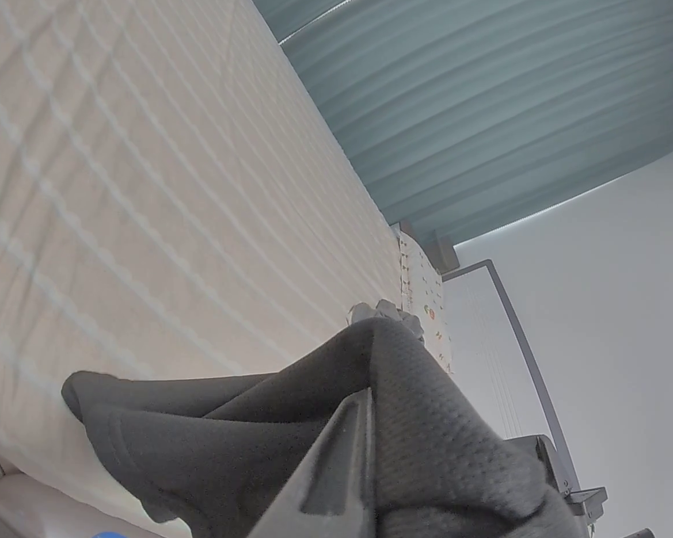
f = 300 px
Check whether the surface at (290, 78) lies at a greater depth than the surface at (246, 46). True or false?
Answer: True
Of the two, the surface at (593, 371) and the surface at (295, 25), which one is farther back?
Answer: The surface at (295, 25)
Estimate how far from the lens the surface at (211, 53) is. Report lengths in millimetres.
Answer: Approximately 626 millimetres
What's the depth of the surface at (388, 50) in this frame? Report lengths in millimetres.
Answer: Approximately 1328 millimetres
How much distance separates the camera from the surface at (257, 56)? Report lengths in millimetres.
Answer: Approximately 874 millimetres
